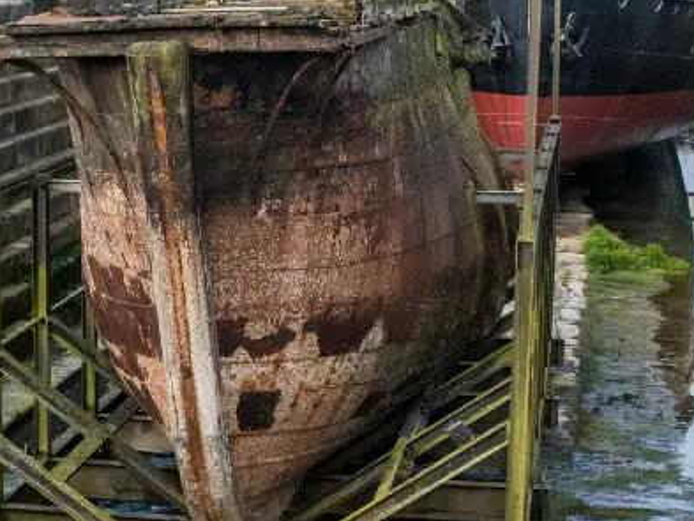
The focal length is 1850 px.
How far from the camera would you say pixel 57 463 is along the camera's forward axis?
43.0 ft

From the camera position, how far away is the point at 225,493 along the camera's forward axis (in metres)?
11.2

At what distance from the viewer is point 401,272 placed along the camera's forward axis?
39.2 feet

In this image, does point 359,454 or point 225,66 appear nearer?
point 225,66

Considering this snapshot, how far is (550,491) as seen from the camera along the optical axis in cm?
1397

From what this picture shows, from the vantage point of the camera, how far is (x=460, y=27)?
1605 centimetres

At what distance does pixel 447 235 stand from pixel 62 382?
5.89 m

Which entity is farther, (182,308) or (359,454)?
(359,454)

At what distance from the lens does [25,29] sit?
1085 centimetres

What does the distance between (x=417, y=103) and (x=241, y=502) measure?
3.08 metres

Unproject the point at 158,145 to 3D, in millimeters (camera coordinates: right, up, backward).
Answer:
(-1083, 658, -10579)

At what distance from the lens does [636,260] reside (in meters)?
24.3

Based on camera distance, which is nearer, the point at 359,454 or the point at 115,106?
the point at 115,106

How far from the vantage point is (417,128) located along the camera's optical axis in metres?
12.4

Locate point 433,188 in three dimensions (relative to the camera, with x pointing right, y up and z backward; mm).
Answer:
(579, 486, -12539)

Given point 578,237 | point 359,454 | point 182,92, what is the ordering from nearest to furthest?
point 182,92
point 359,454
point 578,237

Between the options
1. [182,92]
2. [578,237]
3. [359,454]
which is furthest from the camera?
[578,237]

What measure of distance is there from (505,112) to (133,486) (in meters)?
15.8

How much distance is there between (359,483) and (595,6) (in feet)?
53.7

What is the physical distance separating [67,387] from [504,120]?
39.3 feet

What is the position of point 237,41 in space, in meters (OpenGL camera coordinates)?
(-0.62, 1.24, -10.50)

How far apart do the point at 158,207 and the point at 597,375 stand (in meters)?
8.59

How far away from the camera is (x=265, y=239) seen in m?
11.0
